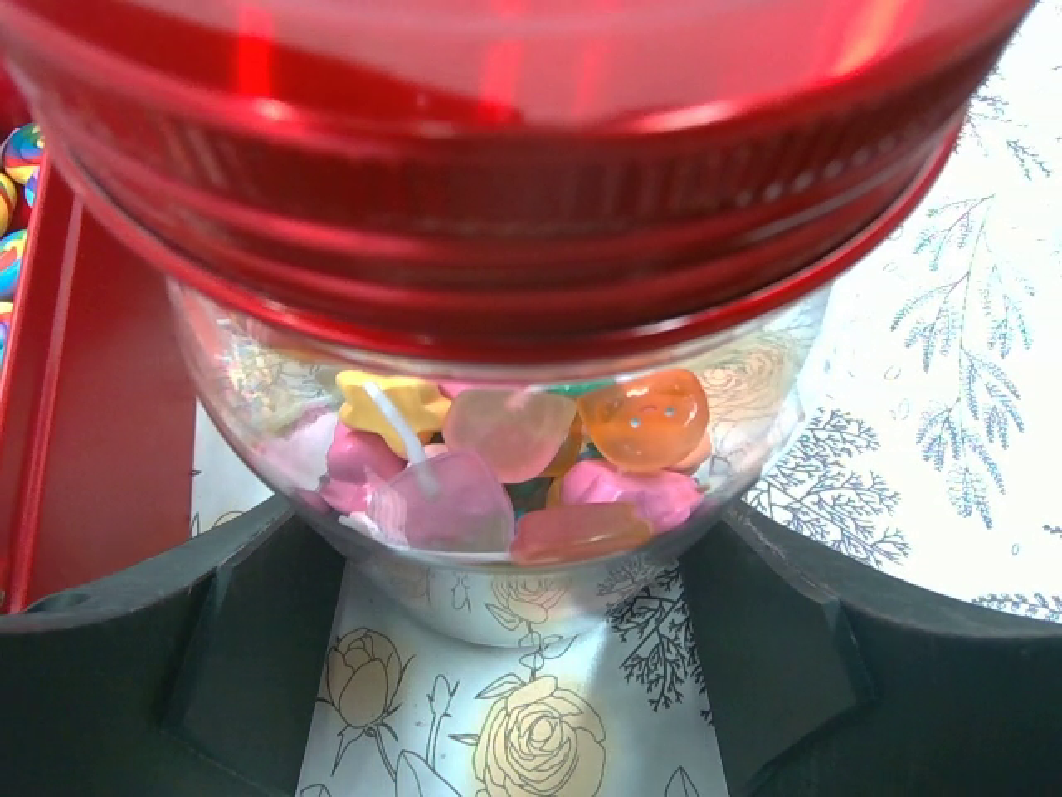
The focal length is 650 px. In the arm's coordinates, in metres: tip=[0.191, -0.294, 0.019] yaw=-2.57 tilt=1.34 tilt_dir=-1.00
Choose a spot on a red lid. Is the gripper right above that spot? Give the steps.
Red lid: at (485, 181)
Where the gripper would land: (511, 490)
Offset right in the picture ≈ -0.002 m
Offset up in the picture ≈ -0.020 m (measured parallel to the ground, though from here the point appears above the landing spot)
Picture right, in the arm's axes = (cos(yaw), sin(yaw)) = (cos(-2.57), sin(-2.57)) = (-0.841, -0.541)
Picture up, in the arm's axes = (-sin(yaw), cos(yaw)) = (0.541, -0.841)
Move = offset right × picture right + offset up × picture up = -0.002 × (-0.841, -0.541) + (-0.020) × (0.541, -0.841) = (-0.009, 0.018) m
Goal = tip + move = (0.191, -0.294) + (-0.009, 0.018) = (0.182, -0.276) m
Distance to move = √((-0.009)² + 0.018²) = 0.02012 m
Lined up (within 0.02 m)? 0.02012 ≥ 0.02, so no
